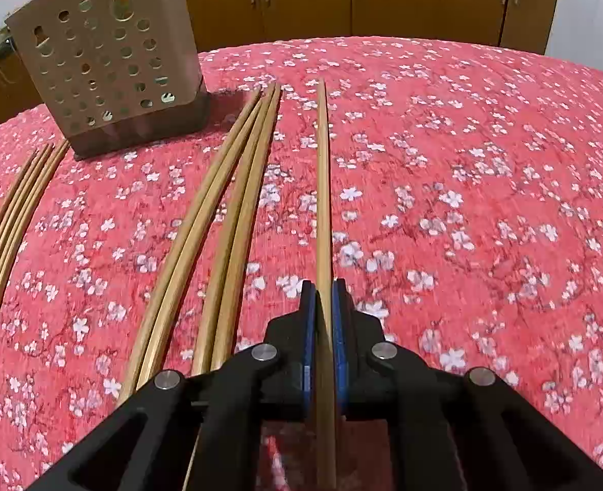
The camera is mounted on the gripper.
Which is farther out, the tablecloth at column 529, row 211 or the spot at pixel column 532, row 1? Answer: the spot at pixel column 532, row 1
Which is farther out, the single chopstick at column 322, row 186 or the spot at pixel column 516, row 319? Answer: the single chopstick at column 322, row 186
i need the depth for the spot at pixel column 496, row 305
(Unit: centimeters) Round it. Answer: Its depth is about 12 cm.
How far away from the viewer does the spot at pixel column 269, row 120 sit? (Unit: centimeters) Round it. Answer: Approximately 20 cm.
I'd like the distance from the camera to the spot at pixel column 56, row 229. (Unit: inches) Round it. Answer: Estimated at 7 in.
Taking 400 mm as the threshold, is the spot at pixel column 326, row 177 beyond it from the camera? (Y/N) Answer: N
